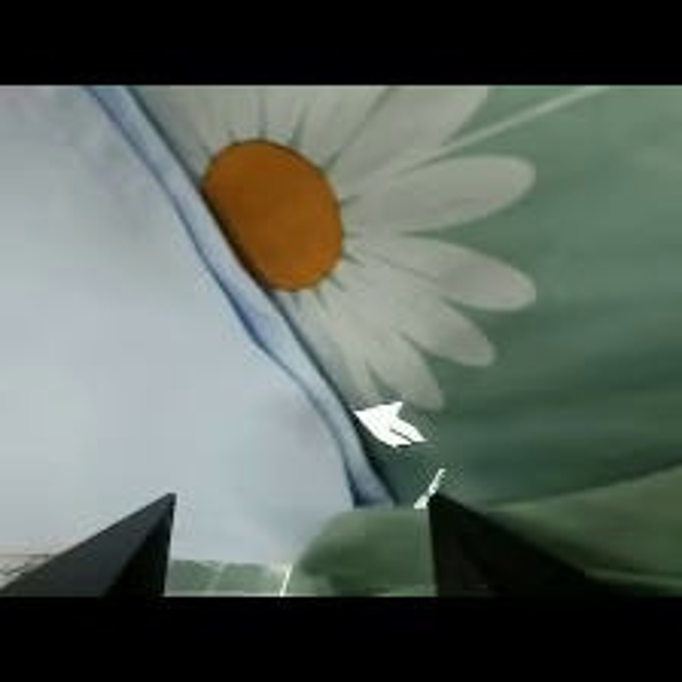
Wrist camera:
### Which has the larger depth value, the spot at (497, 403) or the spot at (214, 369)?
The spot at (214, 369).

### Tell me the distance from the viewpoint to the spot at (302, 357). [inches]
7.6 in.

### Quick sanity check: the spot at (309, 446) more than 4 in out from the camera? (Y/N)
Y.

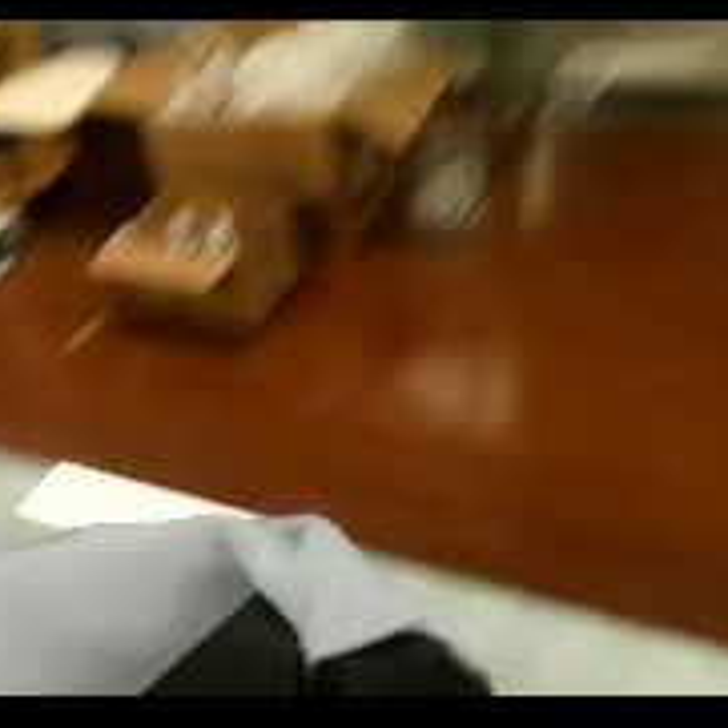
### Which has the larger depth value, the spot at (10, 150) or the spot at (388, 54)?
The spot at (10, 150).

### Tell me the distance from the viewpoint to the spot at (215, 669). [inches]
5.3 in.

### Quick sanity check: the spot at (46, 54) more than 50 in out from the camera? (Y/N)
Y.

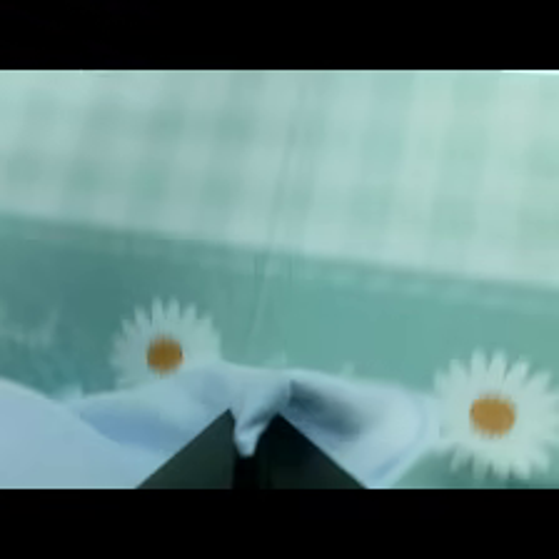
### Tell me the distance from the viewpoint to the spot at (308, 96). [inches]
23.8 in.

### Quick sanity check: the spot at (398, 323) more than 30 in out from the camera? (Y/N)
N.

